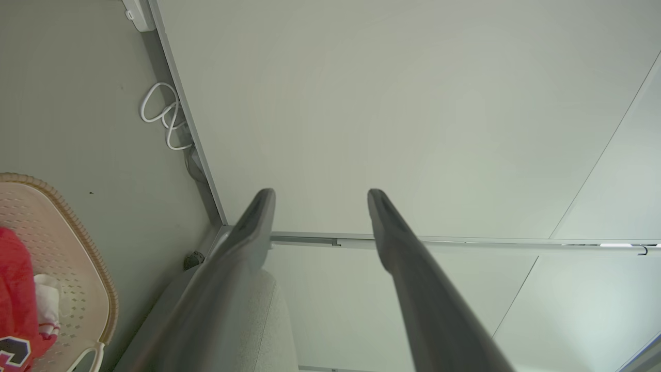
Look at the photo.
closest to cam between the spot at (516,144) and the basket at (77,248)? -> The basket at (77,248)
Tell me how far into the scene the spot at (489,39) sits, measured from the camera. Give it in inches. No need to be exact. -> 22 inches
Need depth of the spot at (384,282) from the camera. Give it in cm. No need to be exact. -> 107 centimeters
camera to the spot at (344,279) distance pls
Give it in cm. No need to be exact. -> 108 centimeters
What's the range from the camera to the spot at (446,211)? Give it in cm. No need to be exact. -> 84 centimeters
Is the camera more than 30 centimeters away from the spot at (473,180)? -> Yes
